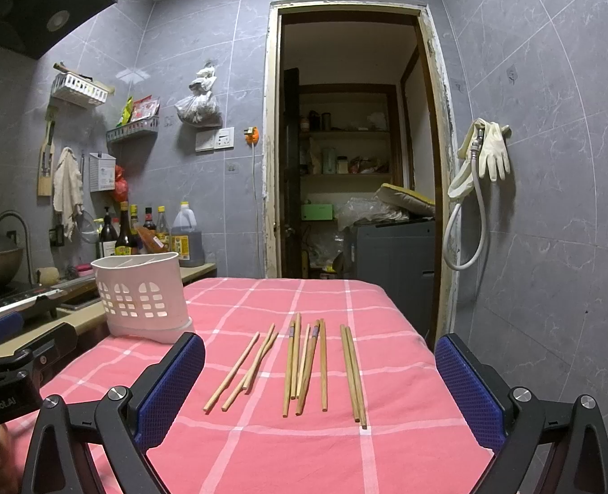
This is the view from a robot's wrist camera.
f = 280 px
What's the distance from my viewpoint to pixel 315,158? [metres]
Around 2.3m.
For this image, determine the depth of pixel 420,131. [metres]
Around 1.7m.
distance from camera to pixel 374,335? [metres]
Around 0.4m.
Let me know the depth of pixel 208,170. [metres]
Around 1.0m.
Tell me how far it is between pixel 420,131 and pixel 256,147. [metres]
Around 1.3m.
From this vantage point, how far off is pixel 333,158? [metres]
Around 2.3m.
